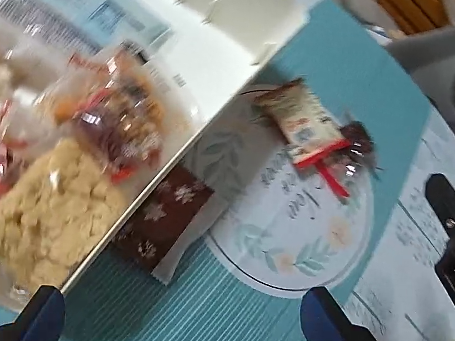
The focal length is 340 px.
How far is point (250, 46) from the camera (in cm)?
28.4
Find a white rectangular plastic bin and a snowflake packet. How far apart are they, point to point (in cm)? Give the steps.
White rectangular plastic bin: pixel (229, 18), depth ≈ 27.6 cm
Snowflake packet: pixel (182, 208), depth ≈ 23.8 cm
Offset across the image ≈ 17.6 cm
Depth offset = 27.6 − 23.8 = 3.8 cm
Total distance = √(offset across the image² + depth offset²) = √(17.6² + 3.8²) = 18.0 cm
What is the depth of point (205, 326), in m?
0.234
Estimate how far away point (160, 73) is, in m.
0.270
